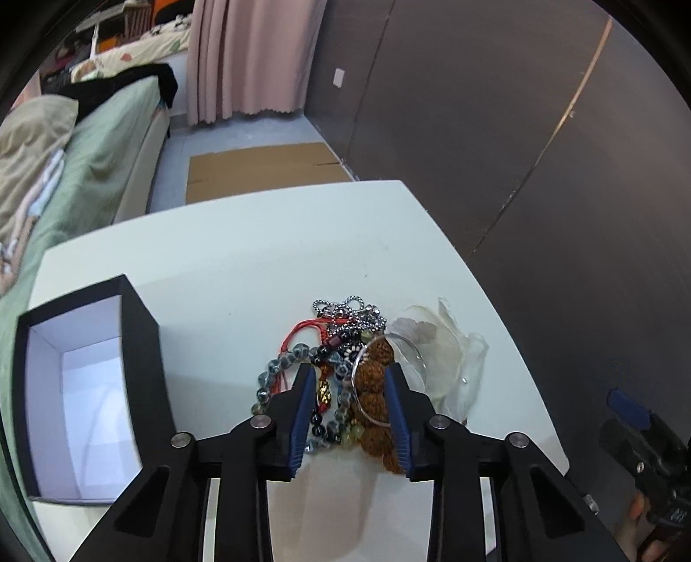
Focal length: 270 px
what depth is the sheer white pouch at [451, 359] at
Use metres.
Approximately 0.138 m.
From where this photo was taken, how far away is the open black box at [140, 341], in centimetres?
Approximately 11.1 cm.
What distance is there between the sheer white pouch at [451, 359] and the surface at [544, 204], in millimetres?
Approximately 483 mm.
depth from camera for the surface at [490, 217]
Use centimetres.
Approximately 55.6 cm.
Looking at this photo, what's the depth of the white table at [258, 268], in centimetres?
Approximately 19.9 cm.
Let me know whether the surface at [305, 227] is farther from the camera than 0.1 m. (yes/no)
Yes.
